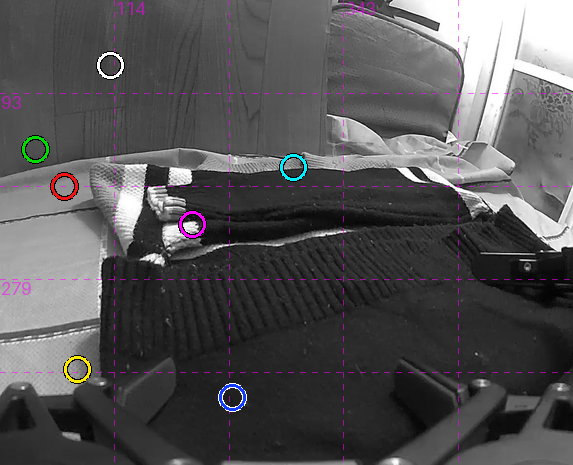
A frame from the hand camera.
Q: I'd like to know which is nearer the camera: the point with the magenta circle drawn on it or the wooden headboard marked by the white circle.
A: The point with the magenta circle drawn on it
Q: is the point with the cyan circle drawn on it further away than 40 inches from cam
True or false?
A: False
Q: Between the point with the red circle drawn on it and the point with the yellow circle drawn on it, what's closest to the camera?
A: The point with the yellow circle drawn on it
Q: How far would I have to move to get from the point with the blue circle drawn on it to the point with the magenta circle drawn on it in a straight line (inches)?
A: About 5 inches
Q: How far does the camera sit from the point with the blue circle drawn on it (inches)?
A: About 5 inches
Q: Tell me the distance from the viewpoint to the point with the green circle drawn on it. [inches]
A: About 14 inches
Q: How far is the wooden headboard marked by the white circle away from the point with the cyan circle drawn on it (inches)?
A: About 10 inches
